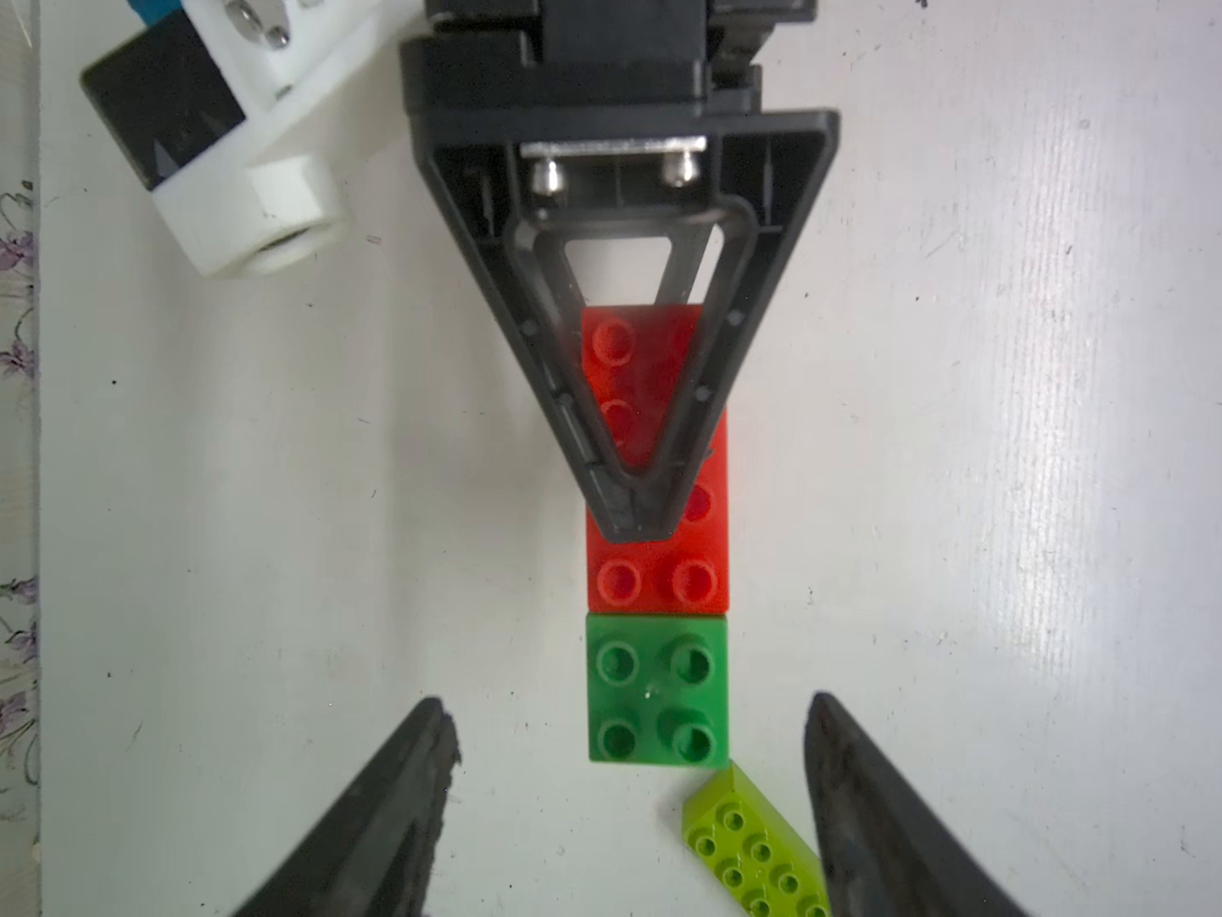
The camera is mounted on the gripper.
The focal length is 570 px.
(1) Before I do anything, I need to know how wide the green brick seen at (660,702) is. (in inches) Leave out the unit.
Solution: 1.2
